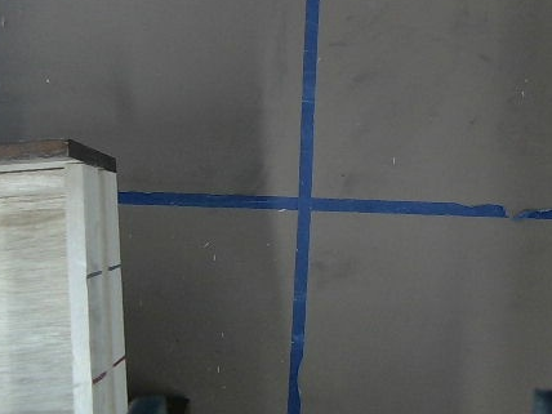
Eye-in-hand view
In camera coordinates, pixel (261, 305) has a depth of 46.3 centimeters.
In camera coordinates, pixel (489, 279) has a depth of 45.8 centimeters.
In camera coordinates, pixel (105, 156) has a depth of 34.2 centimeters.
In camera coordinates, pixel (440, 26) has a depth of 43.8 centimeters.
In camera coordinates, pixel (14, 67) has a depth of 44.7 centimeters.
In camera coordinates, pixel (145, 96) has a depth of 44.7 centimeters.
